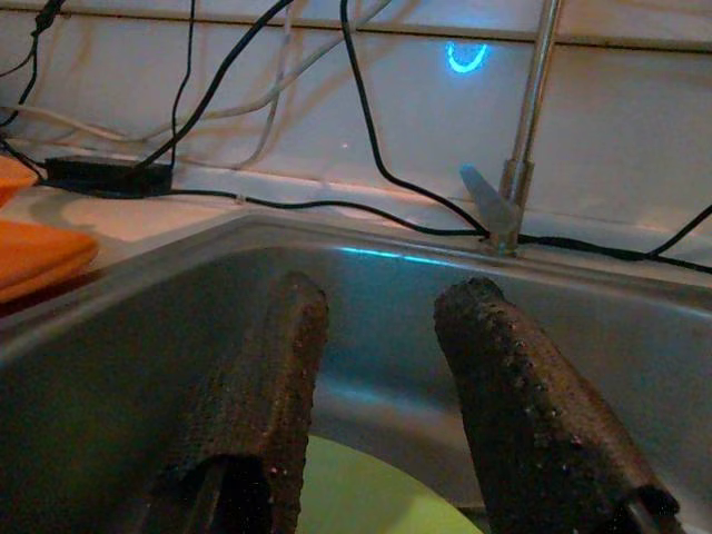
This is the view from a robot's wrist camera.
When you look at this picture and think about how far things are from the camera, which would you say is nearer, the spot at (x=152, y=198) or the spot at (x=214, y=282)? The spot at (x=214, y=282)
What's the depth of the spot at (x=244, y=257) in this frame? 39.2 cm
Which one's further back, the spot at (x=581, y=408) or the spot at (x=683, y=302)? The spot at (x=683, y=302)
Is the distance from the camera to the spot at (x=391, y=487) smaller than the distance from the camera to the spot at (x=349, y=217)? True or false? True
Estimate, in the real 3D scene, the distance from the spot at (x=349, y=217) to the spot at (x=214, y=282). 19.5 cm
